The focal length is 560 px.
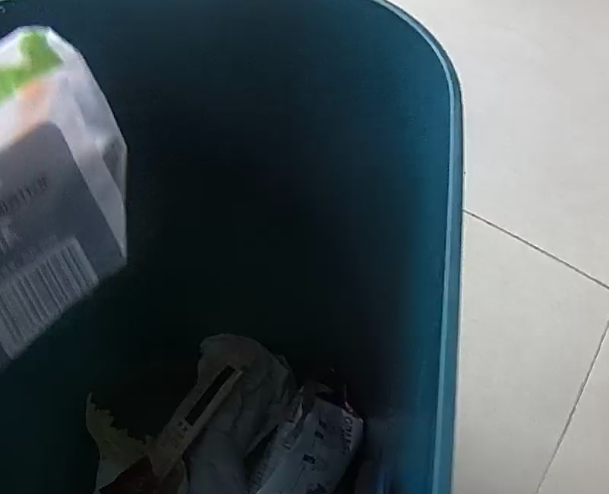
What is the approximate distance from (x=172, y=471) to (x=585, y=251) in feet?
1.212

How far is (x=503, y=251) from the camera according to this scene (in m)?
0.444

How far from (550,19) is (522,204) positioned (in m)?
0.340

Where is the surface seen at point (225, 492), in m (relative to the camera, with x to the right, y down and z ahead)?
(-0.050, 0.141, 0.308)

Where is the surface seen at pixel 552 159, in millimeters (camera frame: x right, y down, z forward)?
(232, -90, 502)

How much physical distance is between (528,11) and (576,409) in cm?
52.7

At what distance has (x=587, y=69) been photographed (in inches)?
23.15

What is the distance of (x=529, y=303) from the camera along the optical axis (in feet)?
1.363

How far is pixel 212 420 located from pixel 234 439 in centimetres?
1.8

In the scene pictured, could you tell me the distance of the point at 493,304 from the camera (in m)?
0.417

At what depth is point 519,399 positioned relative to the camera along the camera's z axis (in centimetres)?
37.2

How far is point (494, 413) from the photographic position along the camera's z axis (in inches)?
14.47

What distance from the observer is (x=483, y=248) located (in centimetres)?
44.7

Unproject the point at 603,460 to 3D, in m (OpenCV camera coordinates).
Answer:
(0.211, 0.148, 0.341)

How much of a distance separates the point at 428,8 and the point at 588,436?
52.9 cm

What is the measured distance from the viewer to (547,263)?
0.436 meters

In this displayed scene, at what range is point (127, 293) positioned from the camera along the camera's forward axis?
0.307m
